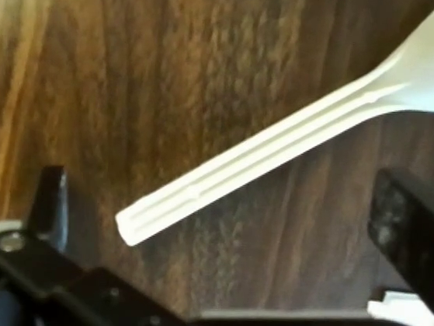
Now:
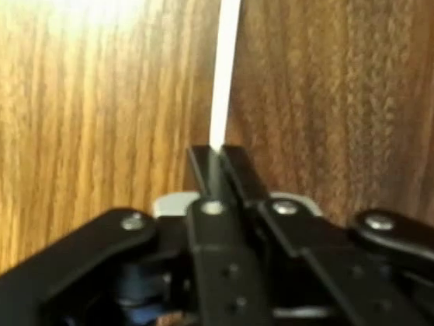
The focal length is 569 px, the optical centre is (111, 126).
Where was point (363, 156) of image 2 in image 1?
[206, 289]
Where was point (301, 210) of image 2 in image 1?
on the gripper
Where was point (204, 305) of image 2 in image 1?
on the gripper
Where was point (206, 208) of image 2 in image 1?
on the gripper
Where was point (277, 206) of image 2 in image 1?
on the gripper
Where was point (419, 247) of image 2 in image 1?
on the gripper
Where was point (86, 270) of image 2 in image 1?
on the gripper
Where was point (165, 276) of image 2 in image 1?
on the gripper
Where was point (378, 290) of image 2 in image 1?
on the gripper
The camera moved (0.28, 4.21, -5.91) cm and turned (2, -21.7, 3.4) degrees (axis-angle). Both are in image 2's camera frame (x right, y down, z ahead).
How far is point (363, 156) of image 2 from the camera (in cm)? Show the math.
Same point in image 1: (206, 289)
Lens distortion: small
With the camera's turn undone = (206, 289) rotated by (-2, 21.7, -3.4) degrees = (471, 325)
Disparity in y = 325 − 156 = 169 px
Pixels from centre = 325 − 126 = 199 px
Depth = (focal length × move down − pixels from centre × move ahead) ÷ disparity = (569 × 4.21 − 199 × (-5.91)) ÷ 169 = (2395.49 − (-1176.09)) ÷ 169 = 3571.58 ÷ 169 = 21.1 cm
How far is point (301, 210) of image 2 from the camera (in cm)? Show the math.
Same point in image 1: it moves with the camera, so can't triangulate
Depth by eye ≈ 12.8 cm
